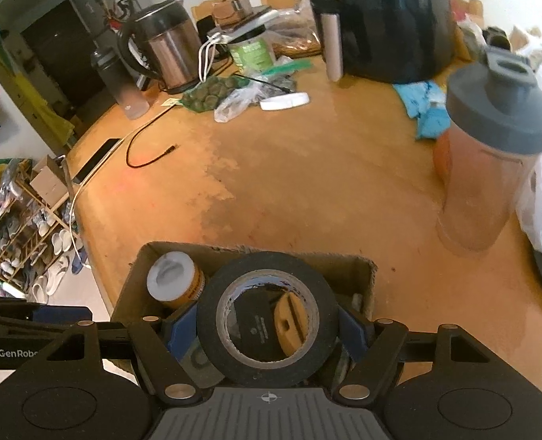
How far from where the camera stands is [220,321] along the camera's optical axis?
12.4 centimetres

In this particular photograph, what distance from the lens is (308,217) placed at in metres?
0.353

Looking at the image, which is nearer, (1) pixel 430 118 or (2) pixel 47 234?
(1) pixel 430 118

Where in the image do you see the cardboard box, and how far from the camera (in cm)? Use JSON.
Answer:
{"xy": [355, 271], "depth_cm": 23.2}

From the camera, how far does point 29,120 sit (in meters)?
1.497

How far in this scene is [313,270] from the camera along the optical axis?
5.29 inches

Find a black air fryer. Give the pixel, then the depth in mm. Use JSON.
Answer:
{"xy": [387, 16], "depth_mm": 383}

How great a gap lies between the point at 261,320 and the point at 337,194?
0.188m

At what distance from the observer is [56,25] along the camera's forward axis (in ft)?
9.581

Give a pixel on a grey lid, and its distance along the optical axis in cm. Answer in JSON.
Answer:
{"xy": [502, 115], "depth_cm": 13.5}

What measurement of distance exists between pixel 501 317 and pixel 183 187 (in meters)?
0.462

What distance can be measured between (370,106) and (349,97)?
0.175ft

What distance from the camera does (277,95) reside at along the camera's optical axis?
543 millimetres

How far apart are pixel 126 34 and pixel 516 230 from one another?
0.872 m

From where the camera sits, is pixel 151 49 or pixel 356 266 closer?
pixel 356 266

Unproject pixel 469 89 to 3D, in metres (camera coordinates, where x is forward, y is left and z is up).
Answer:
(0.154, -0.133, 0.090)

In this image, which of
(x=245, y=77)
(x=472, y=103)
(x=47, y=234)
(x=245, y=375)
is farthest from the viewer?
(x=47, y=234)

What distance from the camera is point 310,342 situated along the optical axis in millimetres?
119

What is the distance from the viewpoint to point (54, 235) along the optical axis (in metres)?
1.691

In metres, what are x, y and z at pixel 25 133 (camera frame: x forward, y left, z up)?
(1.466, 1.682, 0.627)

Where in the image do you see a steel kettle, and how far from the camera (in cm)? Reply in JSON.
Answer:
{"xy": [167, 47], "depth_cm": 65.1}
